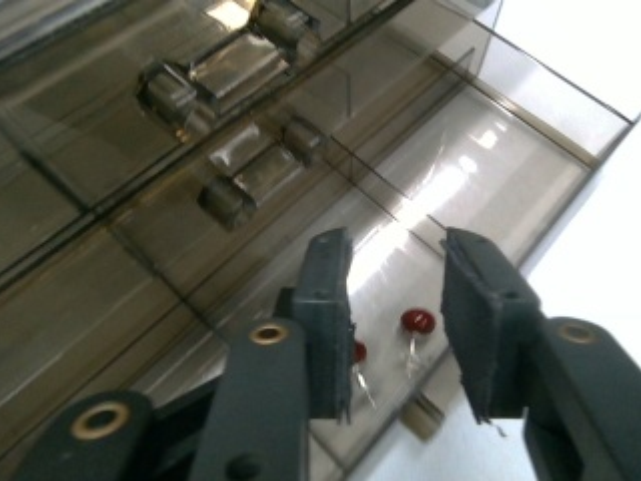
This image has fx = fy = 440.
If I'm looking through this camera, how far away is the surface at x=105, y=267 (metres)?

0.098 m

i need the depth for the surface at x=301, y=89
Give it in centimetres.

10.6 cm

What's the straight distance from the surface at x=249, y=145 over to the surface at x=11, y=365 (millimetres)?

70 mm

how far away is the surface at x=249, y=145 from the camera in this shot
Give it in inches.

4.1 in

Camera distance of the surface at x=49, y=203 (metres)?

0.077 m

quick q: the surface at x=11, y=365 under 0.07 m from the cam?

no

